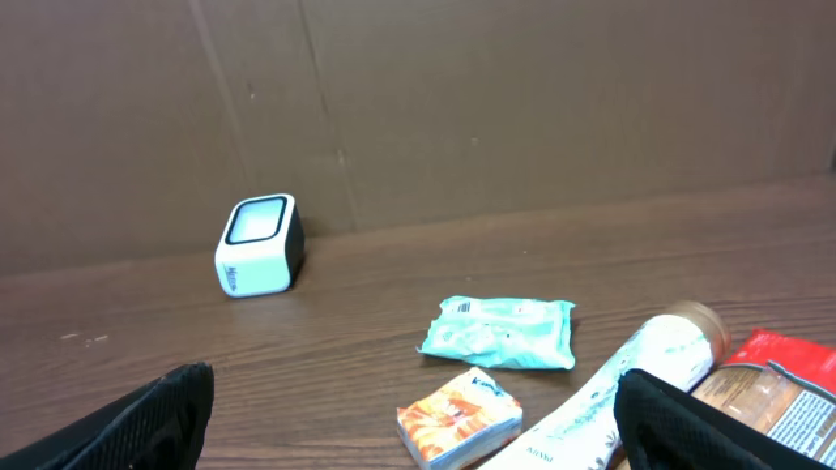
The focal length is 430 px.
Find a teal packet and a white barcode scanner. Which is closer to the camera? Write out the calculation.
Teal packet: pixel (506, 333), depth ≈ 34.9 cm
White barcode scanner: pixel (259, 252), depth ≈ 51.5 cm
Depths: 34.9 < 51.5
Closer to the camera: teal packet
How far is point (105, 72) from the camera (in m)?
0.601
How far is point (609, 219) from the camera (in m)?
0.553
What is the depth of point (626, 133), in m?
0.583
